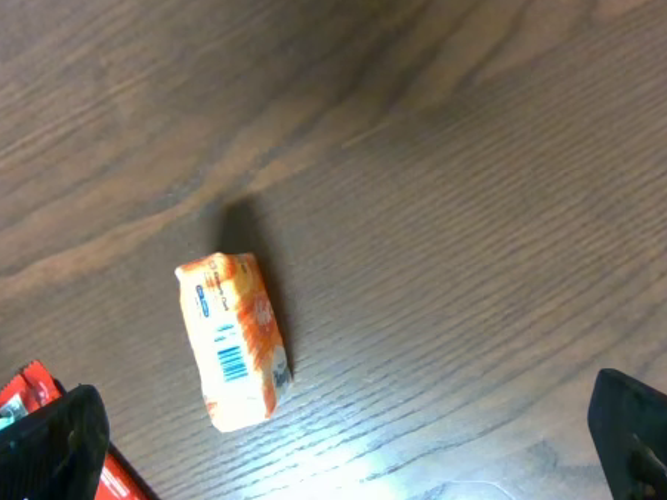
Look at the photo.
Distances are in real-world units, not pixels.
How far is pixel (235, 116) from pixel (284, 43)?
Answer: 5 cm
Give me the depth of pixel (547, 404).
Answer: 24 cm
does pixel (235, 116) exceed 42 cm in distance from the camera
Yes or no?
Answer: no
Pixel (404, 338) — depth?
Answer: 25 cm
